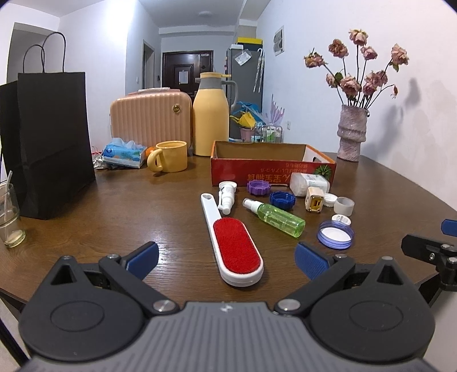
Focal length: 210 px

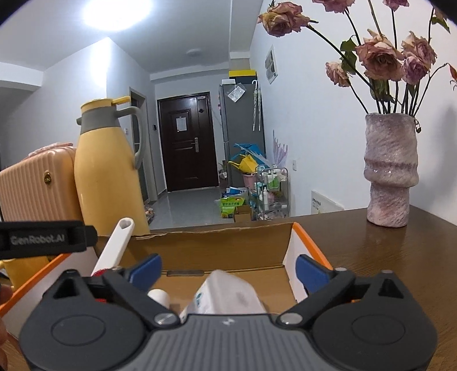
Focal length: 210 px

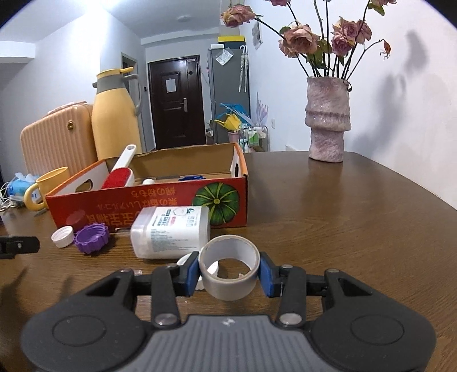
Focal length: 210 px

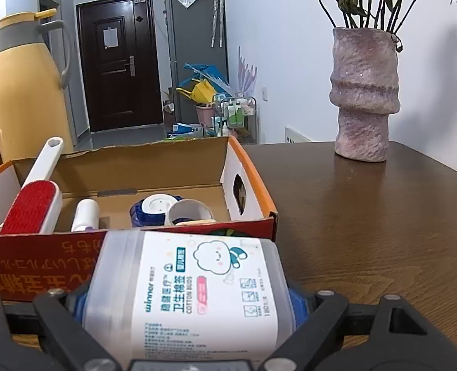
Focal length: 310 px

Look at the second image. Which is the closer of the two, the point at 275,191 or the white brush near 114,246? The white brush near 114,246, it seems.
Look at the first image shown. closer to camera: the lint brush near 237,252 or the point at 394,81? Should be the lint brush near 237,252.
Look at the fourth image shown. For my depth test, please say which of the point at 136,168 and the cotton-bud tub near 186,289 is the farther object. The more distant is the point at 136,168.
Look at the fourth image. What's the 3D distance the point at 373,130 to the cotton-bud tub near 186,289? It's about 51.0 cm.
